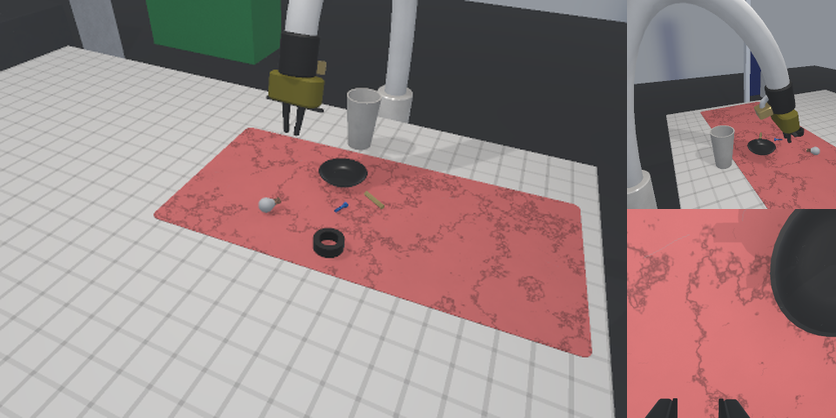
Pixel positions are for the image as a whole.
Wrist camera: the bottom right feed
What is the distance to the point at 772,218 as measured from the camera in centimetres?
17.3

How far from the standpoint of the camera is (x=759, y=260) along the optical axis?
182mm

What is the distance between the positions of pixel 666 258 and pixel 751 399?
12.4 centimetres

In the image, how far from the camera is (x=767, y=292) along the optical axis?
0.624 ft

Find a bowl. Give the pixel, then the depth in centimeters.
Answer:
(834, 270), 18.8 centimeters

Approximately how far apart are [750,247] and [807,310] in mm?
55

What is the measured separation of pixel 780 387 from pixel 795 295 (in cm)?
7.6

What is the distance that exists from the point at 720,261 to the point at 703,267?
11mm

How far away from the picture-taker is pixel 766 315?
7.72 inches

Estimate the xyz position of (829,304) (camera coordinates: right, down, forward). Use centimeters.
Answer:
(6.5, -0.6, 19.5)

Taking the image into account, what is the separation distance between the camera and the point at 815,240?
0.586 feet

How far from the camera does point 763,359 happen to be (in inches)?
8.21

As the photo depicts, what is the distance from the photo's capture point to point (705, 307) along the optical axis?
18.7 centimetres

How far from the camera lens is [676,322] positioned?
0.187 meters

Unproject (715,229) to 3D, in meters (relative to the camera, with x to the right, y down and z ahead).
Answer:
(-0.010, -0.051, 0.170)
